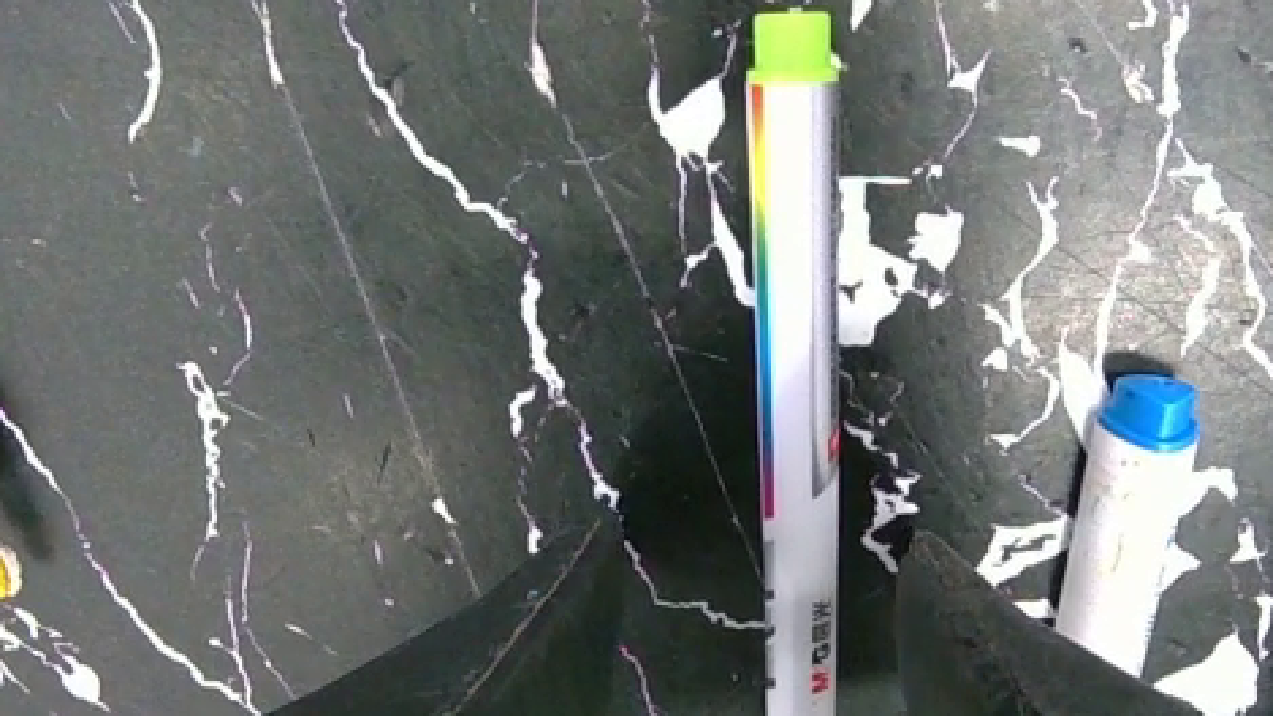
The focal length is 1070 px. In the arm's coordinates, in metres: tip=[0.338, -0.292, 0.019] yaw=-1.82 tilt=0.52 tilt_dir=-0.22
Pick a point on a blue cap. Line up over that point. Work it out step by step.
Blue cap: at (1152, 408)
Going straight down, the gripper lands at: (755, 549)
Offset right in the picture ≈ 0.050 m
Offset up in the picture ≈ 0.024 m
Picture right, in the arm's axes = (cos(yaw), sin(yaw)) = (cos(-1.82), sin(-1.82)) = (-0.247, -0.969)
Picture up, in the arm's axes = (-sin(yaw), cos(yaw)) = (0.969, -0.247)
Move = offset right × picture right + offset up × picture up = 0.050 × (-0.247, -0.969) + 0.024 × (0.969, -0.247) = (0.011, -0.054) m
Goal = tip + move = (0.338, -0.292) + (0.011, -0.054) = (0.349, -0.346) m
Length of the move = √(0.011² + (-0.054)²) = 0.055 m
Lined up before moving (within 0.02 m)? 0.055 ≥ 0.02, so no
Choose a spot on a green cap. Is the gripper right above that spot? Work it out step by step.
Green cap: at (791, 33)
Going straight down, the gripper lands at: (755, 549)
Offset right in the picture ≈ 0.004 m
Offset up in the picture ≈ 0.068 m
Picture right, in the arm's axes = (cos(yaw), sin(yaw)) = (cos(-1.82), sin(-1.82)) = (-0.247, -0.969)
Picture up, in the arm's axes = (-sin(yaw), cos(yaw)) = (0.969, -0.247)
Move = offset right × picture right + offset up × picture up = 0.004 × (-0.247, -0.969) + 0.068 × (0.969, -0.247) = (0.065, -0.021) m
Goal = tip + move = (0.338, -0.292) + (0.065, -0.021) = (0.403, -0.313) m
Length of the move = √(0.065² + (-0.021)²) = 0.068 m
Lined up (within 0.02 m)? 0.068 ≥ 0.02, so no
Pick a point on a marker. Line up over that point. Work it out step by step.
Marker: at (791, 115)
Going straight down, the gripper lands at: (755, 549)
Offset right in the picture ≈ 0.005 m
Offset up in the picture ≈ 0.059 m
Picture right, in the arm's axes = (cos(yaw), sin(yaw)) = (cos(-1.82), sin(-1.82)) = (-0.247, -0.969)
Picture up, in the arm's axes = (-sin(yaw), cos(yaw)) = (0.969, -0.247)
Move = offset right × picture right + offset up × picture up = 0.005 × (-0.247, -0.969) + 0.059 × (0.969, -0.247) = (0.056, -0.019) m
Goal = tip + move = (0.338, -0.292) + (0.056, -0.019) = (0.394, -0.311) m
Length of the move = √(0.056² + (-0.019)²) = 0.059 m
Lined up before moving (within 0.02 m)? 0.059 ≥ 0.02, so no
